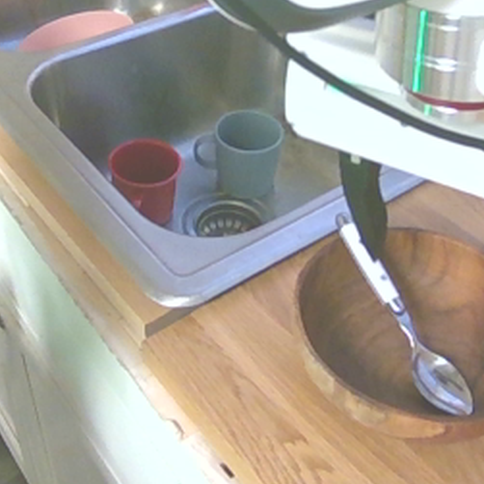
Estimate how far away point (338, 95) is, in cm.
43.5
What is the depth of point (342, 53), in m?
0.416
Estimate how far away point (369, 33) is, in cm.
41.4
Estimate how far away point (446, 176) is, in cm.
41.8
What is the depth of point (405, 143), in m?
0.423
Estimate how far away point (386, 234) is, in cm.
51.3
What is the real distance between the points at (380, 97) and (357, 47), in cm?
3.2
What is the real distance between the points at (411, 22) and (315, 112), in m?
0.118
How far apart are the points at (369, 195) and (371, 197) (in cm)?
0.2
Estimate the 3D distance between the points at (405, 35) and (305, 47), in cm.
8.5
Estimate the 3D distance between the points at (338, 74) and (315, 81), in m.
0.016
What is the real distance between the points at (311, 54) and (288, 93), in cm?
3.8
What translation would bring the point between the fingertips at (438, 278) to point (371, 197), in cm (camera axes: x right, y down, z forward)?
-4.9, -5.4, -2.0
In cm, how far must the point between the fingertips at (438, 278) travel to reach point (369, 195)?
7.7
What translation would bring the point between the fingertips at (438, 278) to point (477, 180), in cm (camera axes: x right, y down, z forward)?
-0.9, -7.0, -9.0
